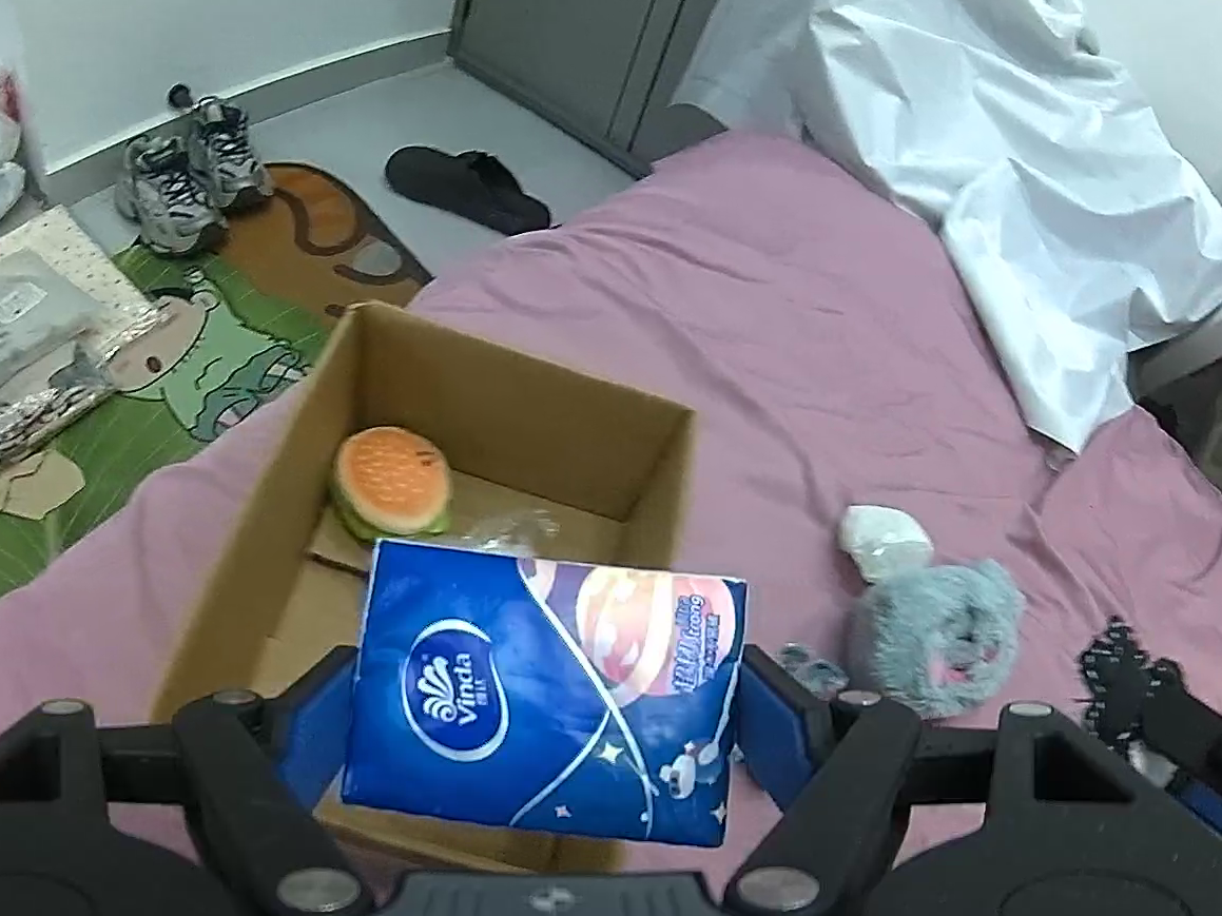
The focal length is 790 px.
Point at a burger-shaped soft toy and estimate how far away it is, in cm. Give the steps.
Pixel: (392, 482)
Edges: (329, 489), (452, 476)
Size in the image = sqrt((452 - 329)**2 + (489 - 476)**2) = 124 px
True size ~ 5.5 cm
Depth = focal length * true size / size in the image = 790 * 5.5 / 124 = 35.0 cm
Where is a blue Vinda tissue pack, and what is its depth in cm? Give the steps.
Pixel: (548, 698)
Edges: (353, 674), (731, 717)
Size in the image = sqrt((731 - 353)**2 + (717 - 674)**2) = 380 px
True size ~ 6.5 cm
Depth = focal length * true size / size in the image = 790 * 6.5 / 380 = 13.5 cm
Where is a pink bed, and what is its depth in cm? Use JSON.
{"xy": [770, 318], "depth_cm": 50.8}
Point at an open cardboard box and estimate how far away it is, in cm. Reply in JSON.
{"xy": [243, 550], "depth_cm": 26.1}
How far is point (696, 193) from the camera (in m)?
0.579
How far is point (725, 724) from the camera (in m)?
0.127
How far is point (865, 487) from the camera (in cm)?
43.7
